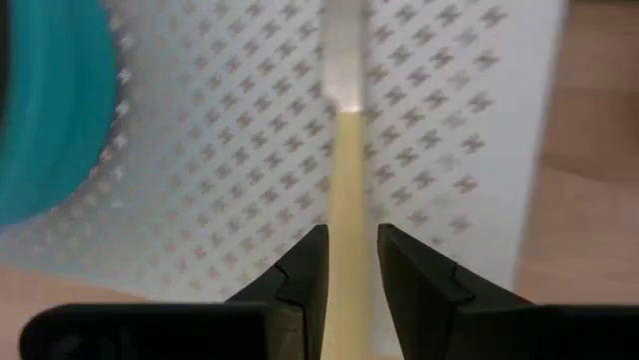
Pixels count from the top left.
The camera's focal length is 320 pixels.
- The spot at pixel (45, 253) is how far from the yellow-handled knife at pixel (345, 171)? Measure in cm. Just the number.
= 17.1
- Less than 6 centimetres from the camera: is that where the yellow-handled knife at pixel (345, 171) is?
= no
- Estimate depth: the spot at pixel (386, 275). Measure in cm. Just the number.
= 9.3
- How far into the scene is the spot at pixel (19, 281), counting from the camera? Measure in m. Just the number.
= 0.349
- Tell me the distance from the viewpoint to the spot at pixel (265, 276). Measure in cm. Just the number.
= 7.0
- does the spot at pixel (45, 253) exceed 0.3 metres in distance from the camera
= no
